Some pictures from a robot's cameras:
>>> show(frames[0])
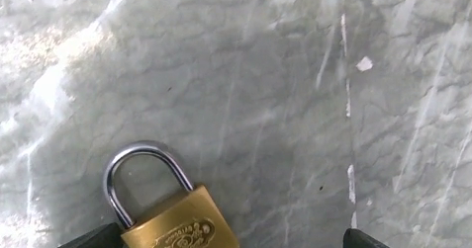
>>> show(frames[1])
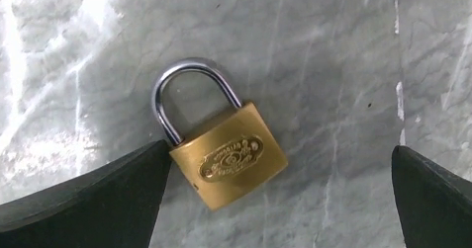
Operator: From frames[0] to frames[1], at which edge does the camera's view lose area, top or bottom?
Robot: top
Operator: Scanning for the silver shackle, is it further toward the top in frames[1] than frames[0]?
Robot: yes
